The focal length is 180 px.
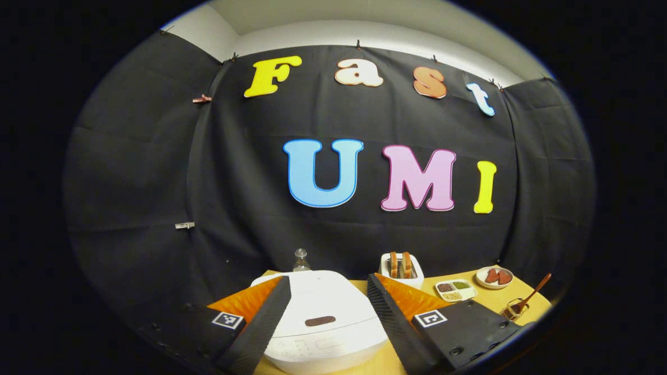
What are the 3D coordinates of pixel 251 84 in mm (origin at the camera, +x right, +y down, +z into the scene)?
(-430, -636, 742)

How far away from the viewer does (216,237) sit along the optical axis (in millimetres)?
718

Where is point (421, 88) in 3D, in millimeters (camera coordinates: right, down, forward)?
(428, -542, 662)

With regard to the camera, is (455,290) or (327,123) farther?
(327,123)

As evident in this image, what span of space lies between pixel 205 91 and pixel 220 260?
1.101 m

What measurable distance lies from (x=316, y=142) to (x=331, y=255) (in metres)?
0.552

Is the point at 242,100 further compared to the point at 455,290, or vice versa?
the point at 242,100

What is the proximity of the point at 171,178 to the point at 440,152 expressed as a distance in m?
1.199

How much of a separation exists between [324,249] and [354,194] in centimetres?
29.3

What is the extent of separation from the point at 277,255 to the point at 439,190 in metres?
0.772

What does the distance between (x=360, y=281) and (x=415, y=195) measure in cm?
47.9

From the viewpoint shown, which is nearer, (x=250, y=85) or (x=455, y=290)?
(x=455, y=290)

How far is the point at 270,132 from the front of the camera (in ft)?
2.414

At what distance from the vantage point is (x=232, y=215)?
73.2 centimetres

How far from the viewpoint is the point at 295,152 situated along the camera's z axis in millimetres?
732

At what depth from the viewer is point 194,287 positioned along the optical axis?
1.851 feet

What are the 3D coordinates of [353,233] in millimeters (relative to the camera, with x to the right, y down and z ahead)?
(84, 215, 717)

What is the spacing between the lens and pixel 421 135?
676 mm

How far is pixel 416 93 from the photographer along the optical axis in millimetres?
673

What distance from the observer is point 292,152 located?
2.402 ft

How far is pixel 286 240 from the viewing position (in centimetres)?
72.3
